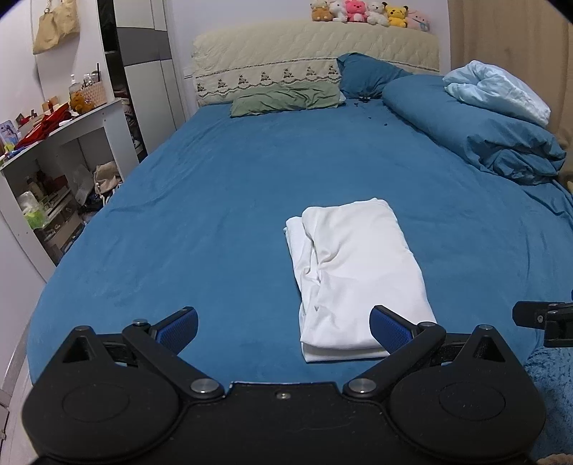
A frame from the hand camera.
1. What's the depth to the surface at <233, 267>, in millimetres?
About 450 millimetres.
2. Where in the image can you see a blue bed sheet?
<215, 221>
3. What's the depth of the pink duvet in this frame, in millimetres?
This image doesn't seem to have a pink duvet in it.
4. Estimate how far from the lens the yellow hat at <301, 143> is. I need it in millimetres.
I can't tell, because I don't see any yellow hat.
5. Give the pixel coordinates of a blue duvet.
<476, 136>
6. Point to the white garment, then give the depth in millimetres.
<355, 271>, 393 millimetres
7. Along the viewing direction, how far away is the surface at <396, 340>, in millimetres?
The camera is 108 millimetres from the surface at <396, 340>.
